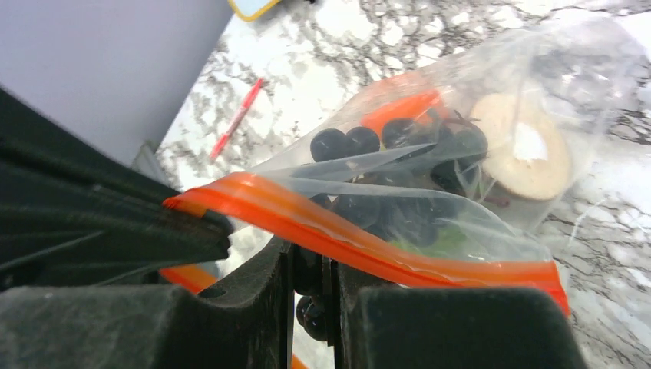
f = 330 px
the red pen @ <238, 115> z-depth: 473 mm.
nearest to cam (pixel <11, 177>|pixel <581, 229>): Pixel <11, 177>.
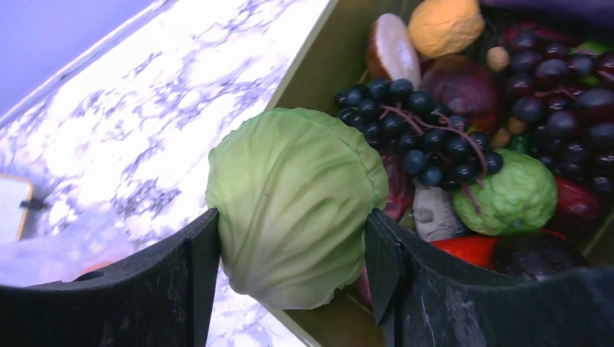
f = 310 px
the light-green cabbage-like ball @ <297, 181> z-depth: 125 mm.
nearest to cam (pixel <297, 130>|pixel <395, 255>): Pixel <395, 255>.
